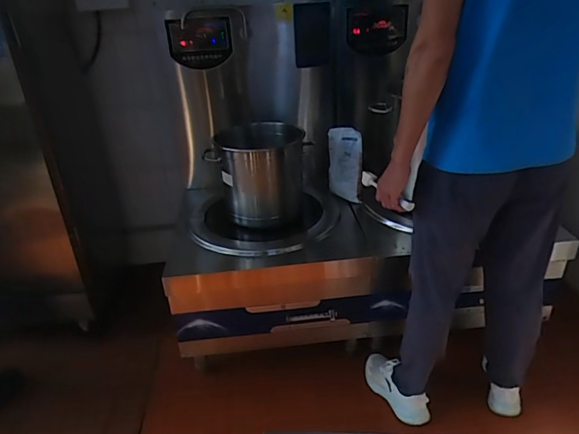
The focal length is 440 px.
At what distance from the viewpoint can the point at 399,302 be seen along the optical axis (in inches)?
56.06

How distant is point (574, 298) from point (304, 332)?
976 millimetres

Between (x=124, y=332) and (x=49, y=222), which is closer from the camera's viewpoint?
(x=124, y=332)

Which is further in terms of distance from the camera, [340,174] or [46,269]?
[46,269]

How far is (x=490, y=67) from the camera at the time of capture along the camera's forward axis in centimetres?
93.2

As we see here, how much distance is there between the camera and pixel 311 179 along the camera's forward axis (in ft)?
5.381

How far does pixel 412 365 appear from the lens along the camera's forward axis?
1284mm

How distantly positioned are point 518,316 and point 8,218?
2053 millimetres

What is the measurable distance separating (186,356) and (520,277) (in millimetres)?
1040

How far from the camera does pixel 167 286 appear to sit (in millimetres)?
1318

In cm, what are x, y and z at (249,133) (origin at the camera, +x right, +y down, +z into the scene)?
(-14.3, -29.7, 156.7)

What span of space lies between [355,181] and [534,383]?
88.8 centimetres

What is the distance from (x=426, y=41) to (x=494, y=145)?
299mm

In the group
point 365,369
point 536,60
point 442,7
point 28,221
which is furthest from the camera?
point 28,221

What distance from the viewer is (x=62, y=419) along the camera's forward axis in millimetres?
1484

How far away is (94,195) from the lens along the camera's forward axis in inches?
80.44

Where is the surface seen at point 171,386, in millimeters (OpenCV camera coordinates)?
(-383, 550, 1426)

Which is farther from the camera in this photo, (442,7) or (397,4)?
(397,4)

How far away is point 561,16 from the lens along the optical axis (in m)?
0.928

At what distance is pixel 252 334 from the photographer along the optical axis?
4.753 feet

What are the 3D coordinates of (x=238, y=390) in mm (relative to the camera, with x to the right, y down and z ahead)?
(-168, 572, 1448)

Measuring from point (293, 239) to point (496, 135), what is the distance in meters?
0.666

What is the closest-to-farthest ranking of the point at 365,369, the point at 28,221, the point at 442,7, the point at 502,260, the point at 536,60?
1. the point at 442,7
2. the point at 536,60
3. the point at 502,260
4. the point at 365,369
5. the point at 28,221
